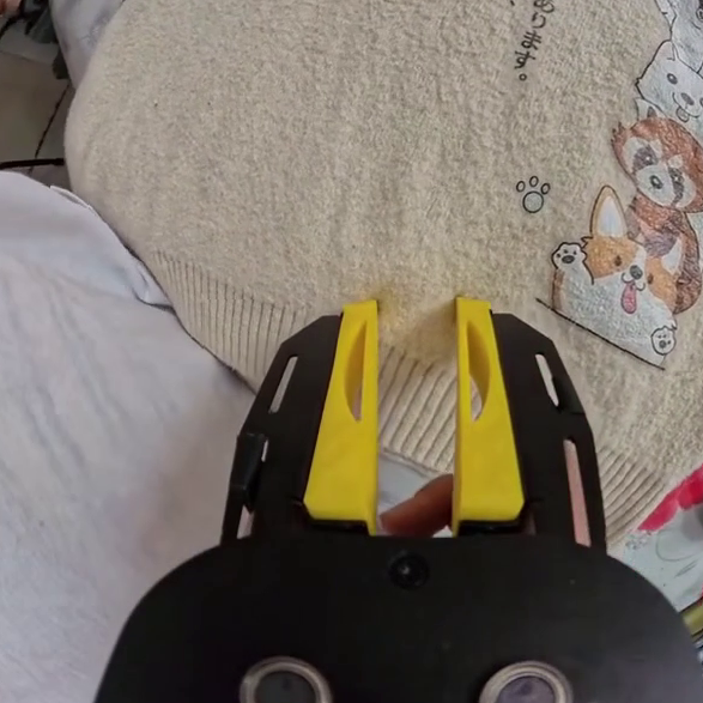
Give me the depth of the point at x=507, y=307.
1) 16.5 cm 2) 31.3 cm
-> 1)
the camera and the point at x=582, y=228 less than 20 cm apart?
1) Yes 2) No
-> 1)
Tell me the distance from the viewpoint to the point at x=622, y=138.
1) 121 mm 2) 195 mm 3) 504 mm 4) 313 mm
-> 1)
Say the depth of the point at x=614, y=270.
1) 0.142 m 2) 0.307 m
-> 1)
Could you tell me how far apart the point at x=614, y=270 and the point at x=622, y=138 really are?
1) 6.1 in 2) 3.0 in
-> 2)
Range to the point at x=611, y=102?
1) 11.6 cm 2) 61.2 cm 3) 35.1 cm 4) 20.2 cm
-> 1)
